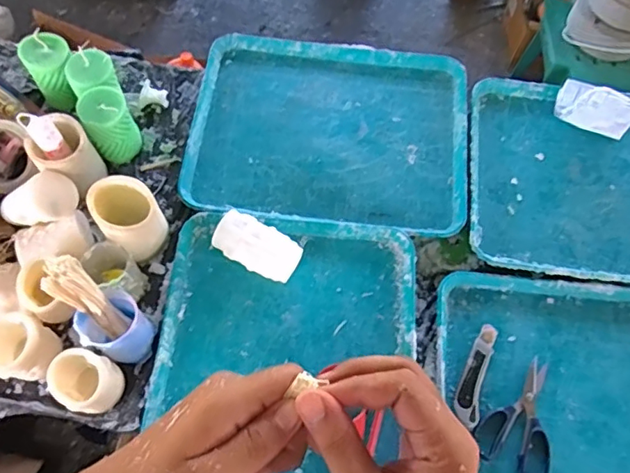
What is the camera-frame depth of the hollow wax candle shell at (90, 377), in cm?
67.3
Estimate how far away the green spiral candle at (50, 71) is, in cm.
84.3
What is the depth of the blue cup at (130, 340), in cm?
68.7
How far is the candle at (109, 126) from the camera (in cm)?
82.1
